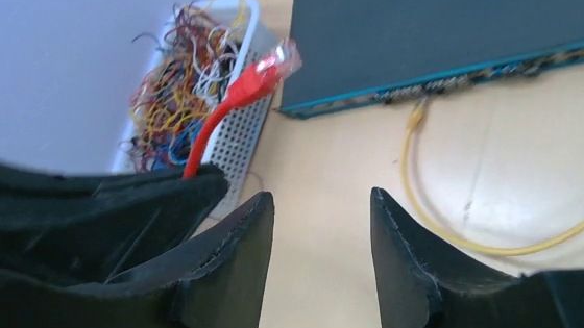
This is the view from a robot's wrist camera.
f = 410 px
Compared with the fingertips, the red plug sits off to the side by one inch to the left.
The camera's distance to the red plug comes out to seven inches.
